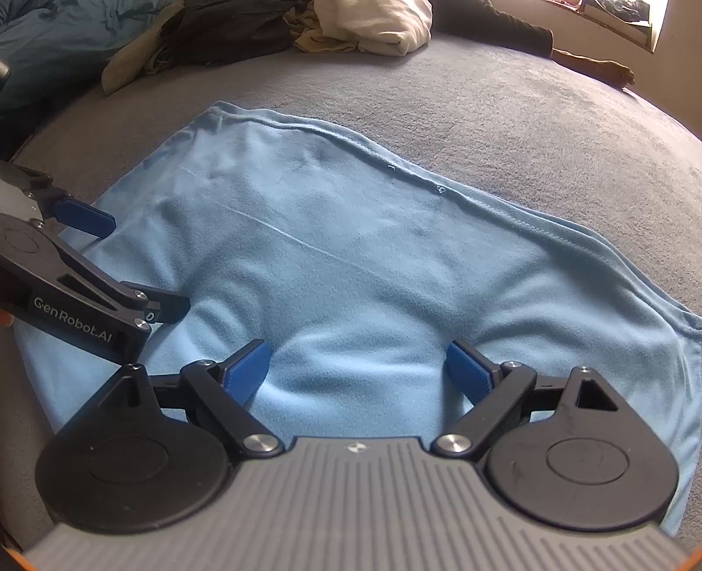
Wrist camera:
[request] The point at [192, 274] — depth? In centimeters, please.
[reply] About 17.0 centimeters.
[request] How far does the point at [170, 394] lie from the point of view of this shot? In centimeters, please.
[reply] About 8.0 centimeters.
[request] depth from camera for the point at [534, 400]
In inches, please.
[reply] About 3.1 inches.
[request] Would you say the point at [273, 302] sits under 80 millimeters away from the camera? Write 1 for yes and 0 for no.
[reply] 0
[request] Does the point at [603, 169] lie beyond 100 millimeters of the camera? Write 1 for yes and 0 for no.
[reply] 1
